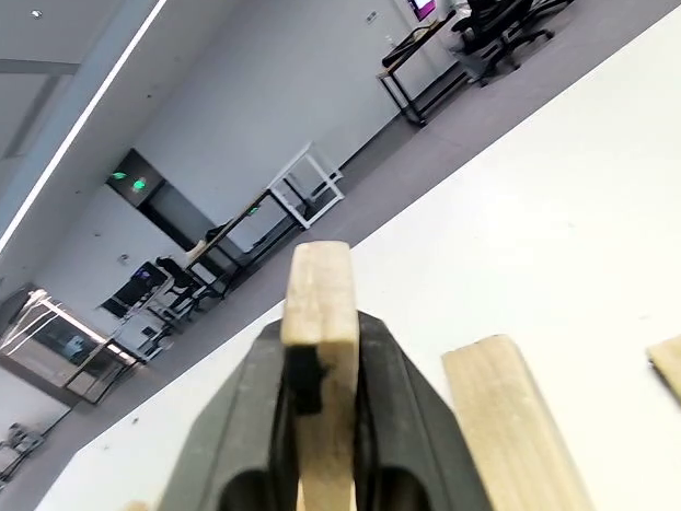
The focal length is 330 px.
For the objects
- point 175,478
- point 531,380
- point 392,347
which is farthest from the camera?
point 531,380

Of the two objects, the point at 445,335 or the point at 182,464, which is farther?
the point at 445,335

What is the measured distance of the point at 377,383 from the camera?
6.3 centimetres

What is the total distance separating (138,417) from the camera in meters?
0.549

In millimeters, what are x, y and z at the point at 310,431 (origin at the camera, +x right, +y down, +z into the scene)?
(-6, 37, 67)

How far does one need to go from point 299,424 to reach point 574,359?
166mm

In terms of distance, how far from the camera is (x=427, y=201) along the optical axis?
1.370 feet

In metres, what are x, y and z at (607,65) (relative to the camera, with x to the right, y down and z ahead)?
(0.283, -0.201, 0.368)

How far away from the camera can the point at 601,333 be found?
170mm

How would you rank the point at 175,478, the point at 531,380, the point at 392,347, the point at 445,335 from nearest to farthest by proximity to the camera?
the point at 175,478 < the point at 392,347 < the point at 531,380 < the point at 445,335

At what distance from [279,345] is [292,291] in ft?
0.041

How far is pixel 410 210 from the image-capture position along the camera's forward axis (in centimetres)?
43.7

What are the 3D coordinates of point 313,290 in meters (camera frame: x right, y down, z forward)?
(-0.006, 0.008, 0.072)

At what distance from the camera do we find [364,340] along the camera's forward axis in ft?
0.240

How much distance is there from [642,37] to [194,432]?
52.8 centimetres

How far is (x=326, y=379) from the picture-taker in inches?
2.44

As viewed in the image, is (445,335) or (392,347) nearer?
(392,347)

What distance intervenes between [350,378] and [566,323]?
0.176 meters

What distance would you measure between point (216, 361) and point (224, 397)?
474 mm

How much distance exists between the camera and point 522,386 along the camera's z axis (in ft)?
0.549

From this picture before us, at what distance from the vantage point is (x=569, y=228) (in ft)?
0.771

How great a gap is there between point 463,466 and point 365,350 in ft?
0.090

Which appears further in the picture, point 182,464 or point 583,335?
point 583,335
